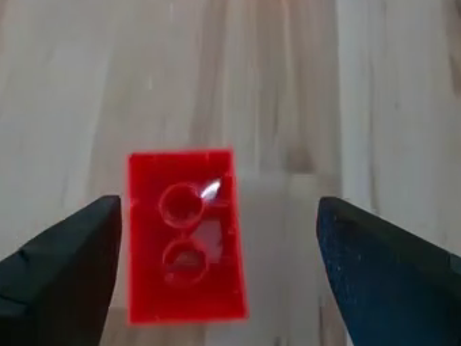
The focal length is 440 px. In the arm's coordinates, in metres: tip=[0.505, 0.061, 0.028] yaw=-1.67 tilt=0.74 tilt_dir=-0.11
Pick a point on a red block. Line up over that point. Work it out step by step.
Red block: pixel (186, 286)
Where the gripper would land: (222, 232)
Gap right in the image: about -0.011 m
Gap up in the image: about -0.015 m
Image right, in the arm's axes = (cos(yaw), sin(yaw)) = (cos(-1.67), sin(-1.67)) = (-0.099, -0.995)
Image up, in the arm's axes = (-sin(yaw), cos(yaw)) = (0.995, -0.099)
Move = gap right * image right + gap up * image up = -0.011 * (-0.099, -0.995) + (-0.015) * (0.995, -0.099) = (-0.014, 0.012) m
Target = tip + move = (0.505, 0.061) + (-0.014, 0.012) = (0.491, 0.073) m
Distance to move = sqrt((-0.014)^2 + 0.012^2) = 0.018 m
Already lined up (within 0.02 m)? 0.018 < 0.02, so yes
